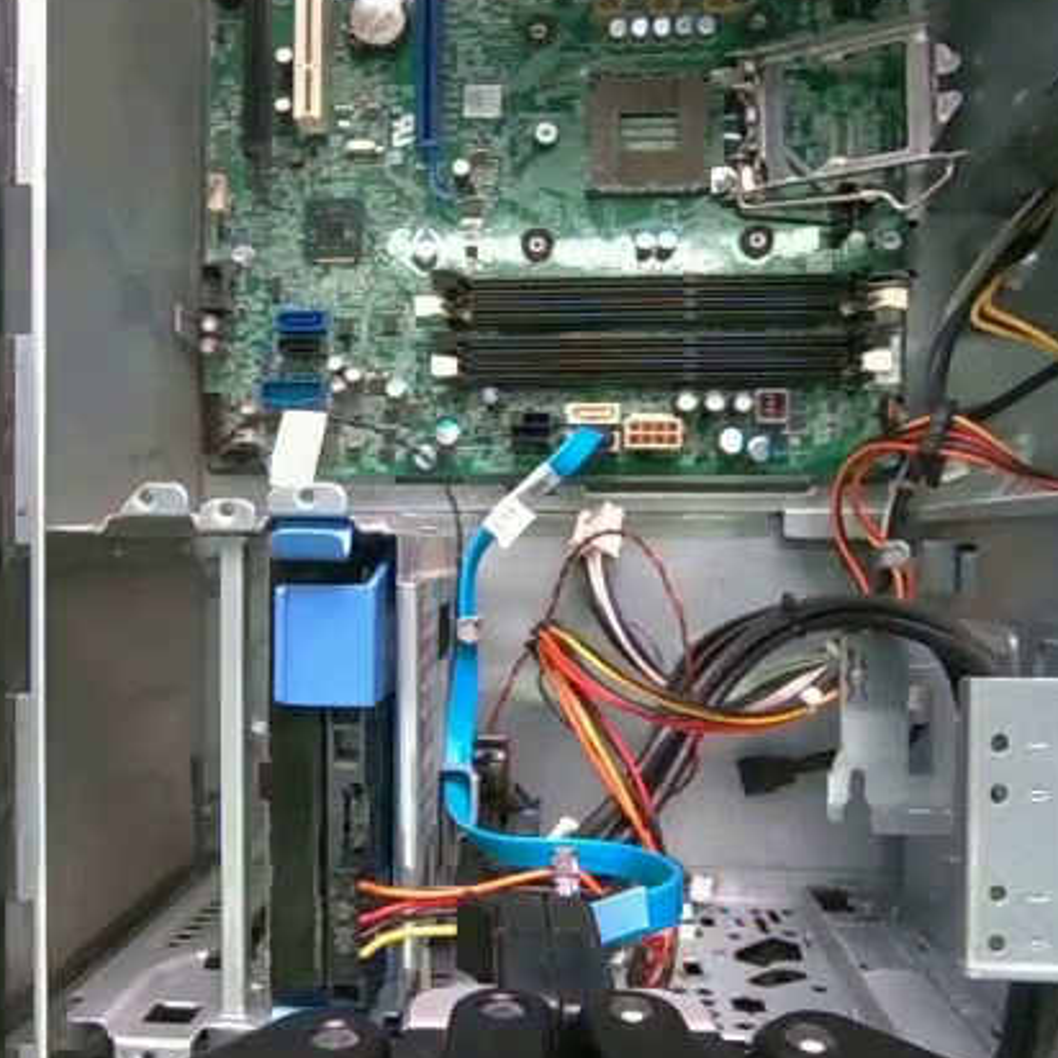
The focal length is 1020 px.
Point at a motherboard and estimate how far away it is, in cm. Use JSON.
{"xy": [548, 175], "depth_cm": 35.7}
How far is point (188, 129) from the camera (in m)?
0.359
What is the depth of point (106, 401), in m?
0.303
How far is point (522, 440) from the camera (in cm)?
34.9
